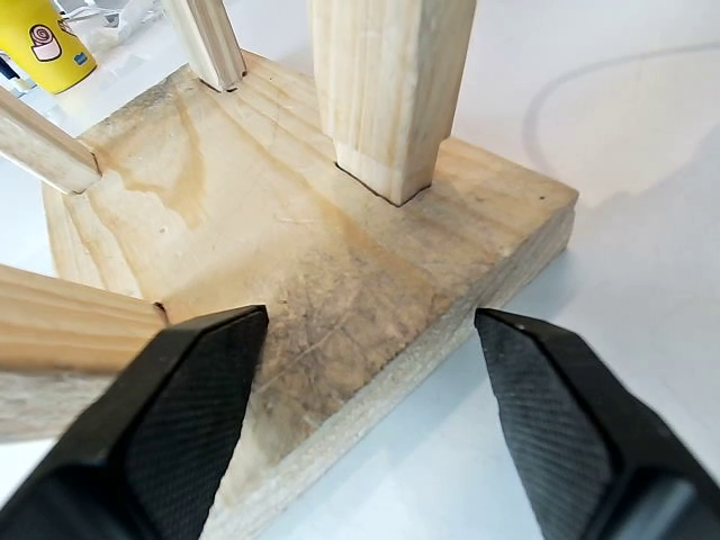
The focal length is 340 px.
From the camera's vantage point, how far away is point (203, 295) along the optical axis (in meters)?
0.12

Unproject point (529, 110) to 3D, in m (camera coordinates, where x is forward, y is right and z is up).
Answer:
(0.169, 0.080, 0.091)

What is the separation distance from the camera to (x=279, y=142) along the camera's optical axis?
0.15 meters

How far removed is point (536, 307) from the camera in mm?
121

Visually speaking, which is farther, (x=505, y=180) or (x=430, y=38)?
(x=505, y=180)

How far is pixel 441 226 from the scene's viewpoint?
4.11 inches

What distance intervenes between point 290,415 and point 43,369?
56 millimetres

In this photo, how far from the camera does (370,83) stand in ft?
0.31

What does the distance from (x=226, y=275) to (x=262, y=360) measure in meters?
0.04

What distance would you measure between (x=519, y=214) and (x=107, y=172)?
0.21m

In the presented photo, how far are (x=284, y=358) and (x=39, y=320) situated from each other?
0.06 meters

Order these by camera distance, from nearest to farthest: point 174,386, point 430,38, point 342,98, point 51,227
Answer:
point 174,386 → point 430,38 → point 342,98 → point 51,227

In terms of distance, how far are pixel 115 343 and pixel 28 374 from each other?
0.065ft

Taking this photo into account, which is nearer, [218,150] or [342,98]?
[342,98]

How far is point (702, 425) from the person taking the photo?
92mm

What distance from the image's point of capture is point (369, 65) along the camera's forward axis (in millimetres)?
92

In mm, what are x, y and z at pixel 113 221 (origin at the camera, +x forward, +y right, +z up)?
(159, -118, 34)

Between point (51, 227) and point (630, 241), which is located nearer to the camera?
point (630, 241)

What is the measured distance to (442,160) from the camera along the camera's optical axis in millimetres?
119

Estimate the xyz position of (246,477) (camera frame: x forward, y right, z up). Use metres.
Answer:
(0.082, -0.029, -0.044)

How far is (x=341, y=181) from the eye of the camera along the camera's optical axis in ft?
0.42

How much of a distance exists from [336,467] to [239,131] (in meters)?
0.16

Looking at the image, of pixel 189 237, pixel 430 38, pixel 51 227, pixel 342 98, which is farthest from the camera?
pixel 51 227
